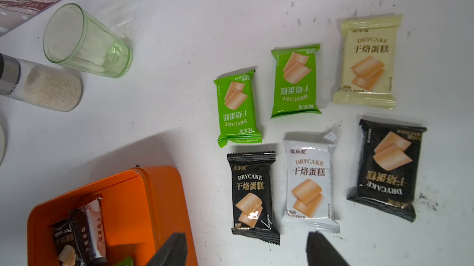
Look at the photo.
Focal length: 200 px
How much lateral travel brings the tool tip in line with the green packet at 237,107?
Probably 0.9 centimeters to the left.
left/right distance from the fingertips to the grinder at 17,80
Maybe 29.9 centimeters to the left.
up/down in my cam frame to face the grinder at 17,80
Camera frame says up.
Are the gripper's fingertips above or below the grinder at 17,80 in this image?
In the image, the gripper's fingertips are below the grinder at 17,80.
